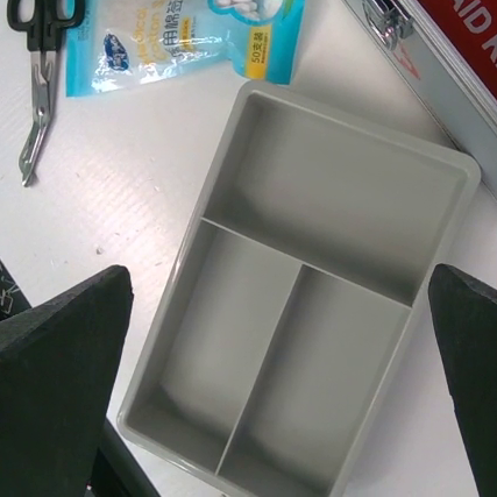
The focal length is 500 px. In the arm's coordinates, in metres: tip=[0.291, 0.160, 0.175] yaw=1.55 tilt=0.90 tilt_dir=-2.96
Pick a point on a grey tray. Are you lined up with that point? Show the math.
Grey tray: pixel (334, 200)
Spot straight below the gripper: (346, 241)
Offset right in the image ~ -0.007 m
Offset up in the image ~ 0.025 m
Image right, in the arm's axes = (cos(yaw), sin(yaw)) = (cos(1.55), sin(1.55)) = (0.021, 1.000)
Image up, in the arm's axes = (-sin(yaw), cos(yaw)) = (-1.000, 0.021)
Move = offset right * image right + offset up * image up = -0.007 * (0.021, 1.000) + 0.025 * (-1.000, 0.021) = (-0.025, -0.006) m
New position = tip + move = (0.291, 0.160) + (-0.025, -0.006) = (0.266, 0.154) m
Distance to move = sqrt((-0.025)**2 + (-0.006)**2) = 0.026 m
Lined up (within 0.02 m)? 0.026 >= 0.02, so no
